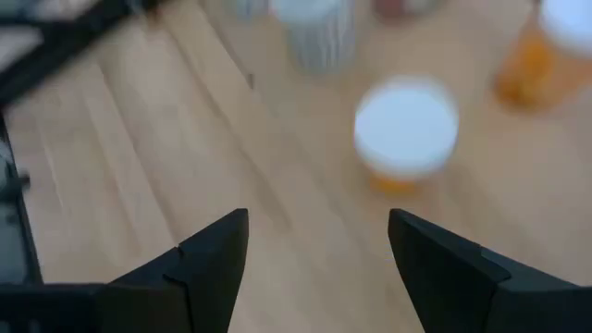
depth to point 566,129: 0.180 metres
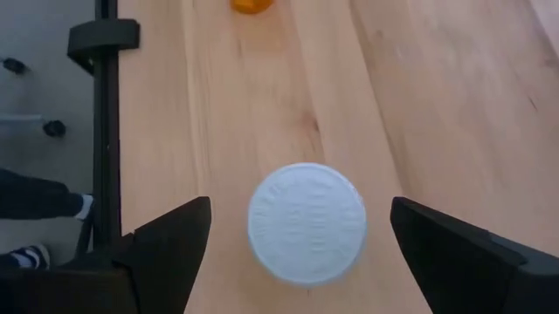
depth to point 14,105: 1.191 metres
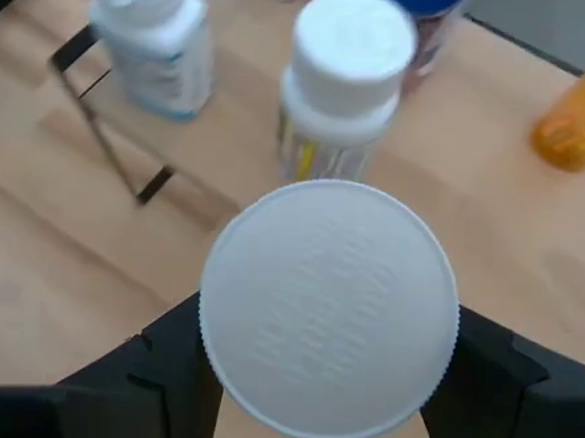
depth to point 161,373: 0.060 metres
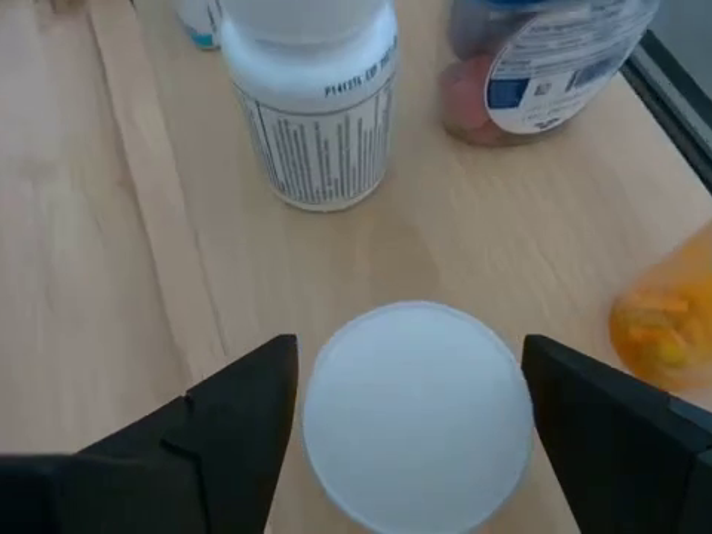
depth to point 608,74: 0.175 metres
